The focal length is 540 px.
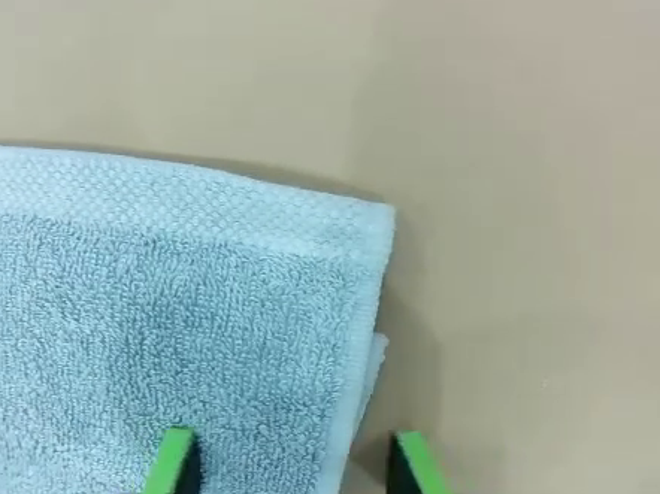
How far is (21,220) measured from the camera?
126mm

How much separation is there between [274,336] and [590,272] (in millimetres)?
85

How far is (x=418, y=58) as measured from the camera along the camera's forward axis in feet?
0.391

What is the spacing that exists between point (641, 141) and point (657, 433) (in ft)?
0.304

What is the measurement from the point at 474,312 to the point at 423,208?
3.0cm

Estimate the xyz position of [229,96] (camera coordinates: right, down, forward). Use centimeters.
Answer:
(-2.3, -3.5, 12.1)

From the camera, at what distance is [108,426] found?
0.462ft

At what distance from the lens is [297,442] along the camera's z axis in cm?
14.2

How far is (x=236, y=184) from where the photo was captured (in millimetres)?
125

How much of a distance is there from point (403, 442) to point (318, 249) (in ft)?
0.174

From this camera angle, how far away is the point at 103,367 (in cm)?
13.6

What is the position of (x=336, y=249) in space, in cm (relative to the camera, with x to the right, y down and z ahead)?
(0.2, 0.1, 12.9)

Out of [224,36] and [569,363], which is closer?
[224,36]

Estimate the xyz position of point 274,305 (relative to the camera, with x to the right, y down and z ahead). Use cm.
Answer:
(-1.4, 1.4, 13.2)

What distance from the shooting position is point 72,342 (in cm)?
13.4

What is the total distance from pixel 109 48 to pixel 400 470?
0.126m

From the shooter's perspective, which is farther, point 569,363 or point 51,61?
point 569,363

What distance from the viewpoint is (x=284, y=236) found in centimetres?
12.8

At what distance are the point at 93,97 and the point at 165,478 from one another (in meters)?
0.093

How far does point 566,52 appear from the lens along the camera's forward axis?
119 mm
